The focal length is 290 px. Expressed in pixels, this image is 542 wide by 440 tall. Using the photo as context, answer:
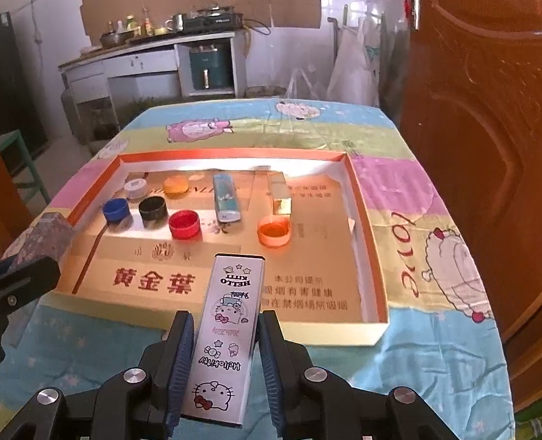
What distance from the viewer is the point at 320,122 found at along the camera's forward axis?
0.509m

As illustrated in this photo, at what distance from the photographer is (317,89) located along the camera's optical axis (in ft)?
4.431

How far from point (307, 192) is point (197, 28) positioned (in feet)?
4.808

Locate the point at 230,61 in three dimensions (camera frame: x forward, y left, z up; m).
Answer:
(1.553, 0.210, 0.944)

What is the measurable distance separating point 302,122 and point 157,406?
19.74 inches

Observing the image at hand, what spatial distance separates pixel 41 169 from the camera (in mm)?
1806

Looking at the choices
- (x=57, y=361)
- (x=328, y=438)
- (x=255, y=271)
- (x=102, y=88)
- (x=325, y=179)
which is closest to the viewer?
(x=328, y=438)

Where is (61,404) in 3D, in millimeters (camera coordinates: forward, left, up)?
(52, 55, -49)

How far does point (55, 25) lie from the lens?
1.572 meters

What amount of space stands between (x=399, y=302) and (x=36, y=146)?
3.012 metres

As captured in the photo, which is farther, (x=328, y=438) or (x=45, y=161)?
(x=45, y=161)

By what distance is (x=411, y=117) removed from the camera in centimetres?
90.9

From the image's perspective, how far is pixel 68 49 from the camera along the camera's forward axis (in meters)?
1.730

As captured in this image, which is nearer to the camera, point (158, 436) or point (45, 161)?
point (158, 436)

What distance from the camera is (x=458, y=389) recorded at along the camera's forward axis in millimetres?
159

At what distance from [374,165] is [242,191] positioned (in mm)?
193

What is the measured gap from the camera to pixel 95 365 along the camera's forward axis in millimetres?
171

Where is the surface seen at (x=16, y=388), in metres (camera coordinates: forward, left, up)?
(0.139, 0.201, -0.135)

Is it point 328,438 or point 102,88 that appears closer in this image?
point 328,438

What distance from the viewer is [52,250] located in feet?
0.416

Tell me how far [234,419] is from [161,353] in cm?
3.7

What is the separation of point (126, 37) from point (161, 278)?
1.842 metres

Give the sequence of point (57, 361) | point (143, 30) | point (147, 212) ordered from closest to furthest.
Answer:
point (57, 361) < point (147, 212) < point (143, 30)
